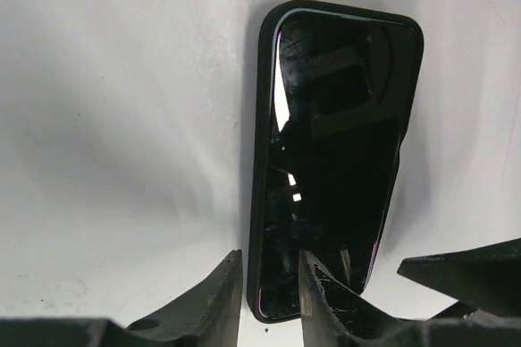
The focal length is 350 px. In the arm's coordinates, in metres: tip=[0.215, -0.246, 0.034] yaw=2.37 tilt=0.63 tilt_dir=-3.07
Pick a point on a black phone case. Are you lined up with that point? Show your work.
Black phone case: pixel (266, 48)
Spot straight below the gripper: (251, 237)
Gap right in the image ~ 0.007 m
Gap up in the image ~ 0.080 m
Image right, in the arm's axes = (cos(yaw), sin(yaw)) = (cos(2.37), sin(2.37)) = (-0.717, 0.697)
Image up, in the arm's axes = (-sin(yaw), cos(yaw)) = (-0.697, -0.717)
Move = gap right * image right + gap up * image up = 0.007 * (-0.717, 0.697) + 0.080 * (-0.697, -0.717) = (-0.061, -0.052) m
Target = tip + move = (0.215, -0.246) + (-0.061, -0.052) = (0.154, -0.298) m
Length of the move = sqrt((-0.061)**2 + (-0.052)**2) = 0.080 m
Lined up (within 0.02 m)? 0.080 >= 0.02, so no
